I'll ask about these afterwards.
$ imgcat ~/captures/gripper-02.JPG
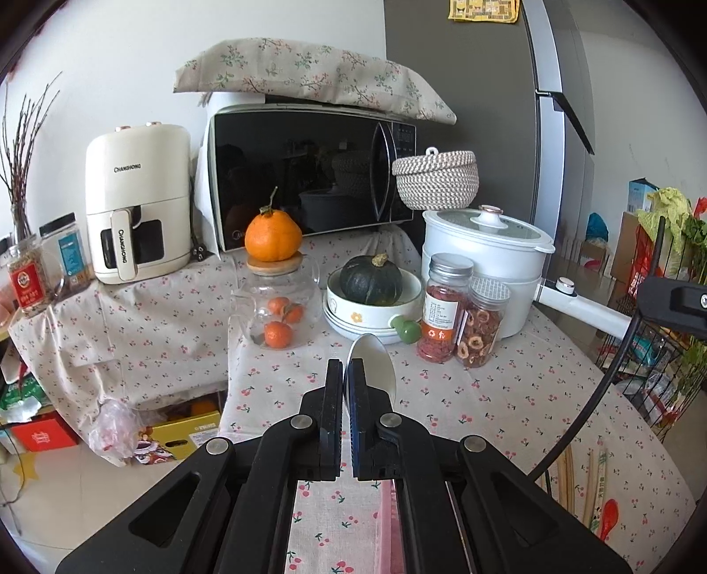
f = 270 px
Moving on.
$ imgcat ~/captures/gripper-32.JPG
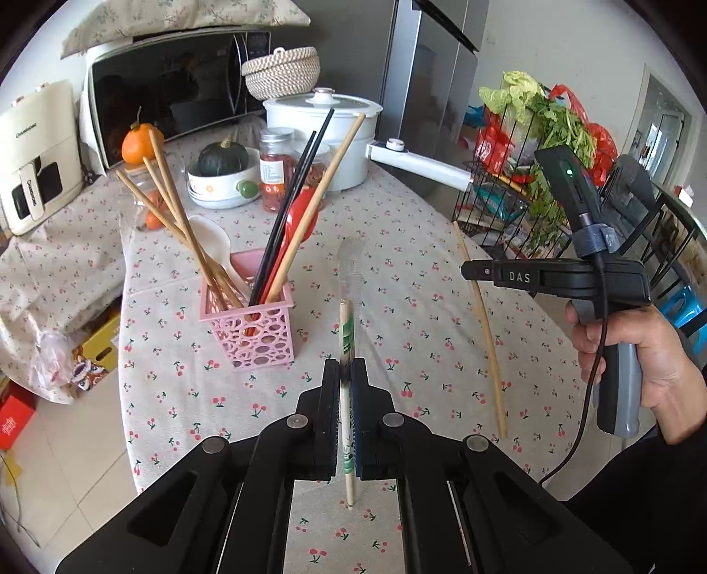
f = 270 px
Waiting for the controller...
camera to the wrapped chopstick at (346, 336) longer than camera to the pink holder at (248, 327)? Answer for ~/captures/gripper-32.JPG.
no

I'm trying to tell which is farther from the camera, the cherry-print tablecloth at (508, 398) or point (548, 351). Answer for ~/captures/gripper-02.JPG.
point (548, 351)

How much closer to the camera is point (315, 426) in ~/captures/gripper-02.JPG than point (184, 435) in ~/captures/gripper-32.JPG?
5.2 inches

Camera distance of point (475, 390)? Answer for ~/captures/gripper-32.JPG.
10.7 inches

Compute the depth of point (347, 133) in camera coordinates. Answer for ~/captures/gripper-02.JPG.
18.4 inches

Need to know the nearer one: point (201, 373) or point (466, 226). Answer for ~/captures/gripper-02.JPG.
point (466, 226)

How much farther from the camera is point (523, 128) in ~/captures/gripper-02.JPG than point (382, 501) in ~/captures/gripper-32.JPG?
10.5 inches

